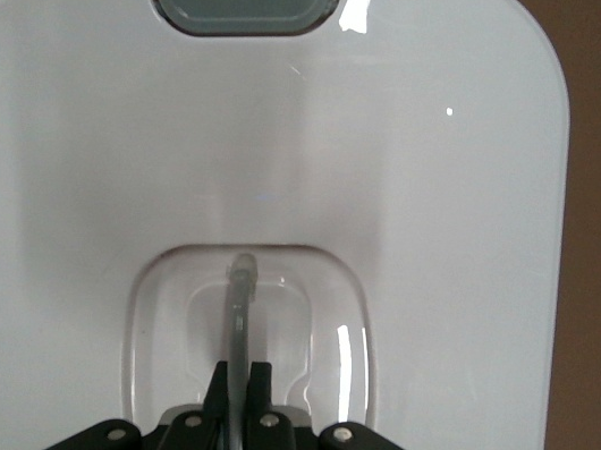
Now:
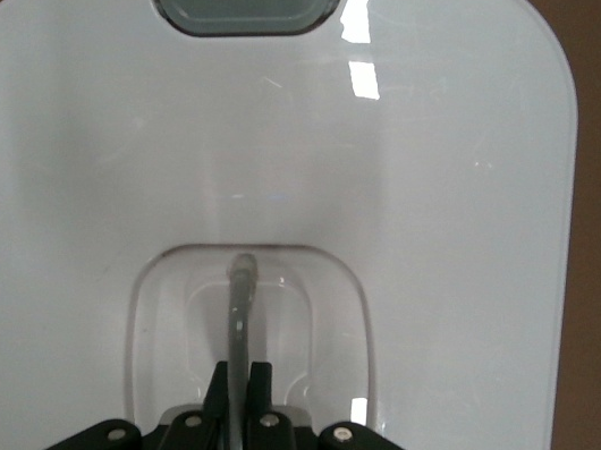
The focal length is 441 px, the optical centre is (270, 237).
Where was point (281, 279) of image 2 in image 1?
moved
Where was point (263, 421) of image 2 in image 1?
on the gripper
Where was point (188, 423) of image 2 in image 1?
on the gripper
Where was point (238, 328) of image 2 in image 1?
moved
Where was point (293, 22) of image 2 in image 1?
moved
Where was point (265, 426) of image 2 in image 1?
on the gripper
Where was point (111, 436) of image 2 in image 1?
on the gripper
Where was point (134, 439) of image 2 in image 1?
on the gripper
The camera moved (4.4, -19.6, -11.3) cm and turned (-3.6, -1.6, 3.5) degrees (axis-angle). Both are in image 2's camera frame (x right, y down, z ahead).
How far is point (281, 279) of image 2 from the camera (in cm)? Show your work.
Same point in image 1: it moved, so can't triangulate
Estimated depth: about 16.0 cm
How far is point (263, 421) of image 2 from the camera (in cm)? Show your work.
Same point in image 1: it moves with the camera, so can't triangulate
Estimated depth: about 11.7 cm
